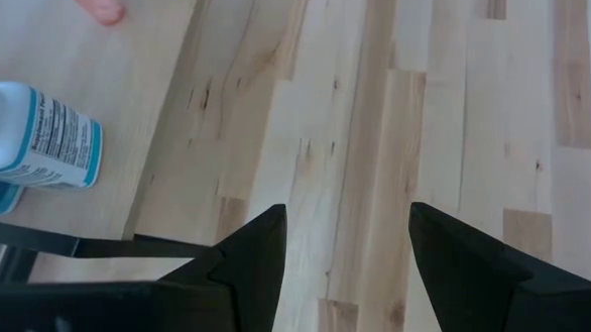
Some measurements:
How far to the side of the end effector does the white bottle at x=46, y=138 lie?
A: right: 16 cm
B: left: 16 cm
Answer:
B: left: 16 cm
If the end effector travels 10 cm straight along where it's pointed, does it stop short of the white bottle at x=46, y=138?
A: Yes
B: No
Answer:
B: No
